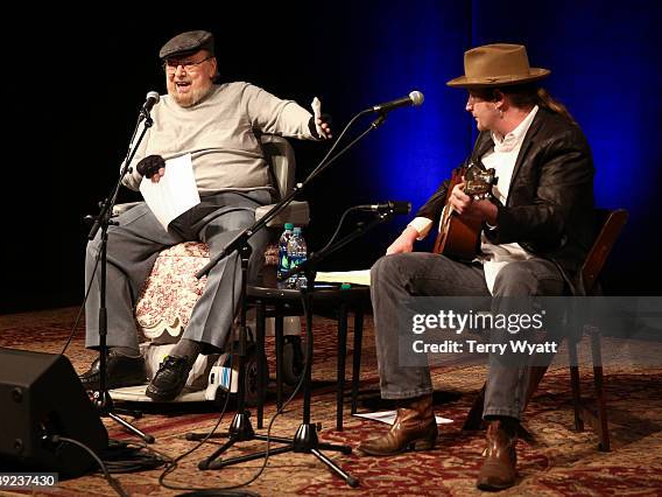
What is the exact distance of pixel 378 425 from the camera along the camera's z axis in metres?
3.90

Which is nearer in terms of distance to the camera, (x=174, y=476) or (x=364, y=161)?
(x=174, y=476)

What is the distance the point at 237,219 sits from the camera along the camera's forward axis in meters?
4.45

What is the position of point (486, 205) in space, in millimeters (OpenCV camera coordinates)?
(447, -122, 3290)

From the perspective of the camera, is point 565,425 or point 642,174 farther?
point 642,174

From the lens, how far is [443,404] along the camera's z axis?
4249 millimetres

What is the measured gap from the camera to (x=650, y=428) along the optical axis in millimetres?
3786

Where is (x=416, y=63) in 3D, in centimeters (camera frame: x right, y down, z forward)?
(55, -119, 736)

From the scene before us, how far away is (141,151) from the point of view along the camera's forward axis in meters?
4.84

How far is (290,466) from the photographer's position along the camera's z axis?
334 cm

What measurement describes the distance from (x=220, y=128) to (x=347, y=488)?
2.11 meters

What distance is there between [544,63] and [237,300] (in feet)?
10.2

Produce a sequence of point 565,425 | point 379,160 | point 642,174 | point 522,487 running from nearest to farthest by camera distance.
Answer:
point 522,487, point 565,425, point 642,174, point 379,160

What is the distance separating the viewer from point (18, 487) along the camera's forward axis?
3.07m

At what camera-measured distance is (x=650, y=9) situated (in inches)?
246

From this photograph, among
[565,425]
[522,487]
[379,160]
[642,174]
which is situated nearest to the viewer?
[522,487]

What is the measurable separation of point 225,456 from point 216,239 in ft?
3.75

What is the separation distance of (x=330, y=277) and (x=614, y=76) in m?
3.06

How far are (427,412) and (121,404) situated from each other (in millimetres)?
1466

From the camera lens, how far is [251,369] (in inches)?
169

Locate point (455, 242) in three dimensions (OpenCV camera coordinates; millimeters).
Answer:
(386, -20, 3559)

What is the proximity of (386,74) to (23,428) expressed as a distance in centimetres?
497
